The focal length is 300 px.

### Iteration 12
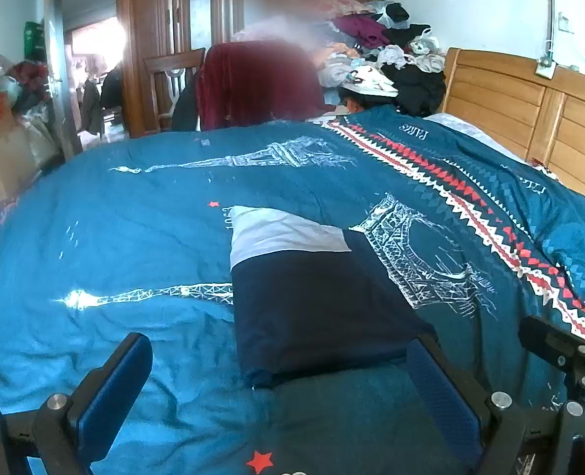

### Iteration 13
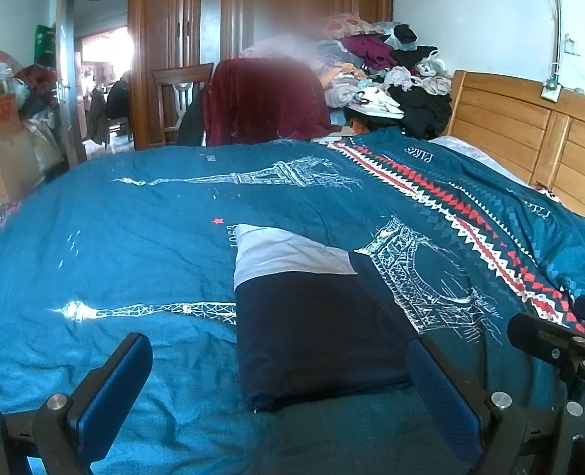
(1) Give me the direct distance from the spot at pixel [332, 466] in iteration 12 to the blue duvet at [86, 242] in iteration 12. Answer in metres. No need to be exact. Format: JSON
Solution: {"estimate_m": 0.62}
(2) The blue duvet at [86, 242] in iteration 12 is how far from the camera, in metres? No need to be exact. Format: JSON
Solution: {"estimate_m": 0.55}
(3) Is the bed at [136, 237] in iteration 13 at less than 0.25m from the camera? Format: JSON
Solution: {"estimate": false}
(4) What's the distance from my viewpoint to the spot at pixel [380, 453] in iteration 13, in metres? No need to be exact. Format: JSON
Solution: {"estimate_m": 0.26}
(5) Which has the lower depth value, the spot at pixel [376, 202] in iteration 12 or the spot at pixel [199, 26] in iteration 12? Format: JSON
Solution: {"estimate": "spot at pixel [376, 202] in iteration 12"}
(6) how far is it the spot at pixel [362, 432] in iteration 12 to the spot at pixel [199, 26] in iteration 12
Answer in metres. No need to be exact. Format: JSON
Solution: {"estimate_m": 2.35}
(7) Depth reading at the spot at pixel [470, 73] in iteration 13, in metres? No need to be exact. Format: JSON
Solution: {"estimate_m": 1.24}
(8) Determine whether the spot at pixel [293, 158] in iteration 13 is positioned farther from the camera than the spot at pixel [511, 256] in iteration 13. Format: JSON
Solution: {"estimate": true}
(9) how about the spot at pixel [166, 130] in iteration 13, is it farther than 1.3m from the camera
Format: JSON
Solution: {"estimate": true}
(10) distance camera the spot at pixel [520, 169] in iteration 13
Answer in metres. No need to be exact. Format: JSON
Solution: {"estimate_m": 0.99}
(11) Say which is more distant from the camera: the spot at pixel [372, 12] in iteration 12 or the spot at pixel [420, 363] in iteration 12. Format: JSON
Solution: {"estimate": "spot at pixel [372, 12] in iteration 12"}
